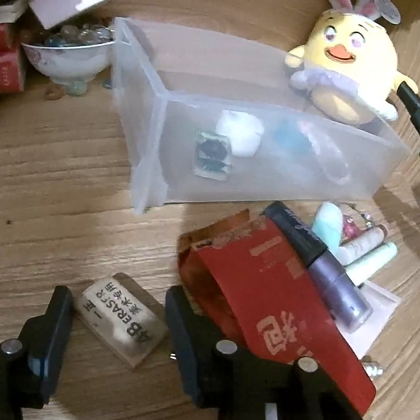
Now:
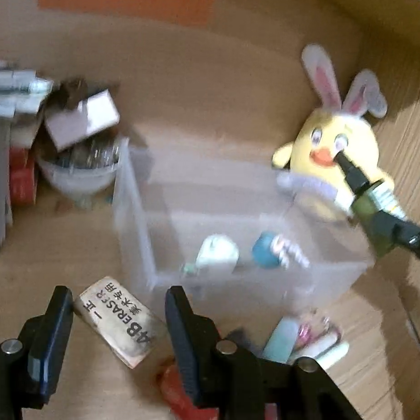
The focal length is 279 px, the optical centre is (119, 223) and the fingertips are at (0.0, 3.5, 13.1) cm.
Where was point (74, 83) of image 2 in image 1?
out of view
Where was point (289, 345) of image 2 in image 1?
[336, 234]
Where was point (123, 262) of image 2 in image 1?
[126, 138]
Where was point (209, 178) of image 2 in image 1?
[219, 55]
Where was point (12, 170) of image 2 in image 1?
out of view
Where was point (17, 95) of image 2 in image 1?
out of view
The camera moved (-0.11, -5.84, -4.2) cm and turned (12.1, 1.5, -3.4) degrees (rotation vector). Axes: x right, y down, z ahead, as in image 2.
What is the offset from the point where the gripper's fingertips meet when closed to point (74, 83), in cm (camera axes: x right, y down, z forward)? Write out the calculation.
Match in image 1: out of view, so can't triangulate
Depth by eye ≈ 26.9 cm
Right of the camera ≈ -4.8 cm
Down from the camera ≈ -15.0 cm
Offset = (right, down, depth) - fingertips = (-4.8, -15.0, 26.9) - (0.0, 3.5, 13.1) = (-4.8, -18.5, 13.8) cm
Between the fingers? no
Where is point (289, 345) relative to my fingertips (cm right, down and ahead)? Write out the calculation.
Match in image 1: (336, 234)
Lens distortion: too large to triangulate
Depth by eye ≈ 19.4 cm
Right of the camera ≈ 14.9 cm
Down from the camera ≈ 10.8 cm
Offset = (right, down, depth) - fingertips = (14.9, 10.8, 19.4) - (0.0, 3.5, 13.1) = (14.9, 7.3, 6.3) cm
Between the fingers? no
